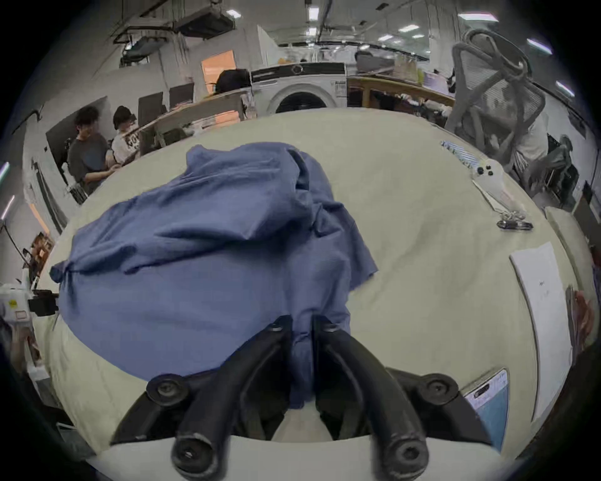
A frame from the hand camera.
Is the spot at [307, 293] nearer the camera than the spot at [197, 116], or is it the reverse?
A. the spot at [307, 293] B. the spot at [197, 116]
A.
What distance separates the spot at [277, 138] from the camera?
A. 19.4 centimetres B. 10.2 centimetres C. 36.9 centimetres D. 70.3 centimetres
C.
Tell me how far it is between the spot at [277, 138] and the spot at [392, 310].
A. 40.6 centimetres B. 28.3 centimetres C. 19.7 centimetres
A.
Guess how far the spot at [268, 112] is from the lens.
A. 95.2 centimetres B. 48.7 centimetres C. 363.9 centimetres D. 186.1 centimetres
A.
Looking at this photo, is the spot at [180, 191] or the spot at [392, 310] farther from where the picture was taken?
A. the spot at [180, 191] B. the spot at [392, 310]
A.
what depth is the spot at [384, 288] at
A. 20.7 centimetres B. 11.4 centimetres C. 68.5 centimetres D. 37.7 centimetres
B.
